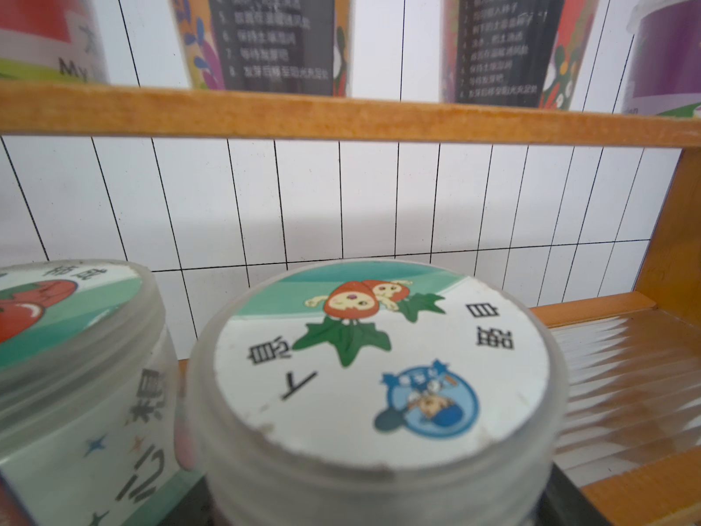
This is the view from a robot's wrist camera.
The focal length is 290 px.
What depth does the camera see the spot at pixel 161,495 at?

10.5 cm

Is the spot at pixel 415,123 more in the foreground than the spot at pixel 604,264?

Yes

Which is the more faraway one, the spot at pixel 294,188 or the spot at pixel 159,398?

The spot at pixel 294,188

Give the depth of the spot at pixel 273,41 relative to the camera.

7.7 cm

Estimate how far from the lens the spot at pixel 206,57 is.

8.2 cm

I need the actual distance from the spot at pixel 159,398 to the spot at pixel 415,123, not the on-screen one.

11.4 cm

How far is the spot at pixel 161,495 to the spot at pixel 604,264?

66.8 cm

